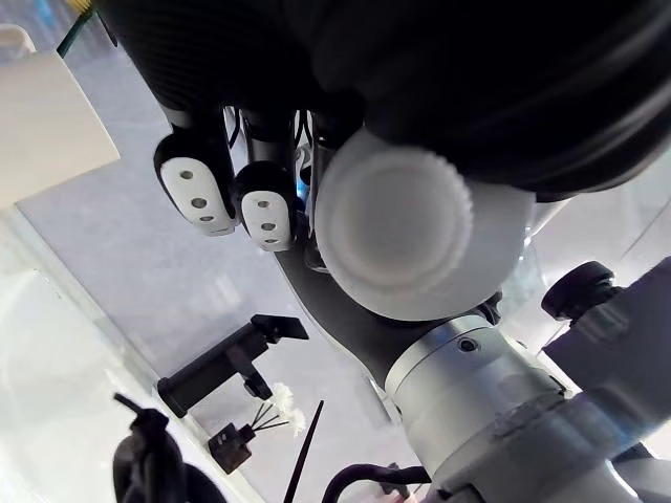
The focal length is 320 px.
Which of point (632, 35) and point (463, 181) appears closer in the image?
point (632, 35)

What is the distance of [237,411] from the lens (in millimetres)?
525

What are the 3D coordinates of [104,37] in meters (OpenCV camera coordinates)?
(-0.297, -0.281, 0.389)

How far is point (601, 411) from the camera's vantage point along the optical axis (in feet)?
0.453

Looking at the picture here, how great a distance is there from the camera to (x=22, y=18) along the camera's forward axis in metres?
0.338

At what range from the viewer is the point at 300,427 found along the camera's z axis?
19.80 inches

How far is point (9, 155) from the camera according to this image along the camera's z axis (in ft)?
0.594

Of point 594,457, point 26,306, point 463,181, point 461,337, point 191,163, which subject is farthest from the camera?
point 26,306

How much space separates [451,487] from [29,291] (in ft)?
1.184

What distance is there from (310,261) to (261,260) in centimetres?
41.0

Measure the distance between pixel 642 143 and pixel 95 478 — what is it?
44.3cm

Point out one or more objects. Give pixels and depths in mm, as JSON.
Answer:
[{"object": "white cap", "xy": [404, 224], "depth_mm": 67}]

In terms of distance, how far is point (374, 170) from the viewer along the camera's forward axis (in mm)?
62

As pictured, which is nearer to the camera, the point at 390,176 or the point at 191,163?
the point at 390,176

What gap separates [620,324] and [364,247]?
0.164 meters

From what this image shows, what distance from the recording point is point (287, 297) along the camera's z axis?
21.83 inches

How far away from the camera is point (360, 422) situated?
655 millimetres

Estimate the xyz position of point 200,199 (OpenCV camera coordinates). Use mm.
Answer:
(-45, -20, 100)
